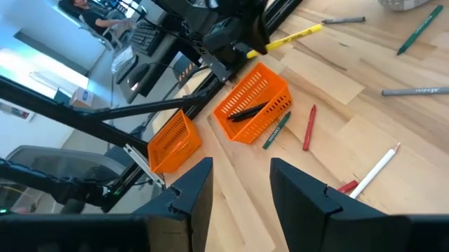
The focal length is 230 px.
(1) Work out how far left or right the red stick at pixel 313,108 is from the claw. (in cm)
Solution: From here, 15.3 cm to the right.
(2) Compute the depth of the red stick at pixel 313,108 in camera coordinates. (in cm)
Solution: It's 40.8 cm away.
(3) Robot self-check: advance 8 cm in gripper direction; still short of the slim white stick at pixel 381,164?
Solution: yep
(4) Depth estimate for the grey pen at pixel 440,90, please. (in cm)
Solution: About 29.4 cm.
